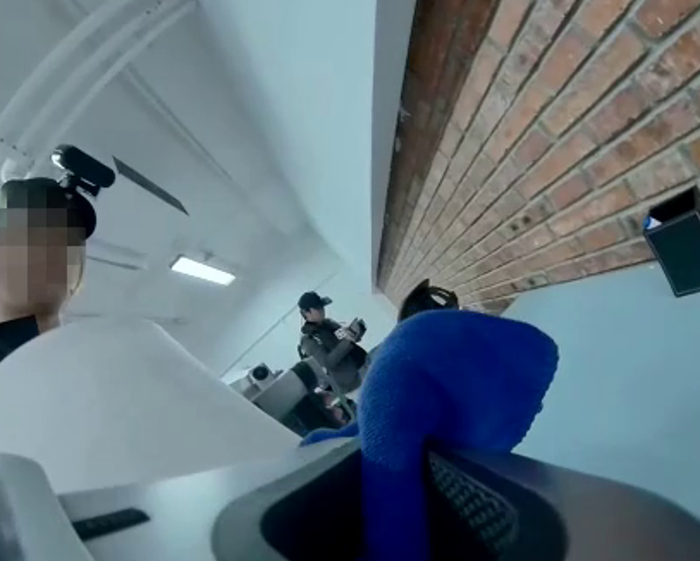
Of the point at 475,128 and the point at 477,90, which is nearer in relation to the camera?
the point at 477,90

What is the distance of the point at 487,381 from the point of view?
9.2cm

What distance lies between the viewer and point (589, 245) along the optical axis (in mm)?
444

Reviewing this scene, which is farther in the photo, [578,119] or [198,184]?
[198,184]

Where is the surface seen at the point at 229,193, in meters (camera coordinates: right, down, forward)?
(-1.395, -1.012, 2.927)

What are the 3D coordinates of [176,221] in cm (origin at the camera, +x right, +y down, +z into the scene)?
(-190.6, -67.8, 267.4)

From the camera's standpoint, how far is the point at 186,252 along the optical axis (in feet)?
10.386

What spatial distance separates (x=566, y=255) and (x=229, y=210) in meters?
3.428

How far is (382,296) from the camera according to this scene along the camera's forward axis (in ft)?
14.617

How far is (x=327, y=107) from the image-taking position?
2.699 ft

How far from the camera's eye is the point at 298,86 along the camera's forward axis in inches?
34.55

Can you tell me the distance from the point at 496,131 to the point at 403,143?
0.413m

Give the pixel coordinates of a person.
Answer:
(322, 332)

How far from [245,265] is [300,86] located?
394.1 cm

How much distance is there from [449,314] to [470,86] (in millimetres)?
613

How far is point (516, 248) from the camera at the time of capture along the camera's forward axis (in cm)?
69.8

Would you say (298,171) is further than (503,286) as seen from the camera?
Yes

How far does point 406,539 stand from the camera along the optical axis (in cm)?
7.0
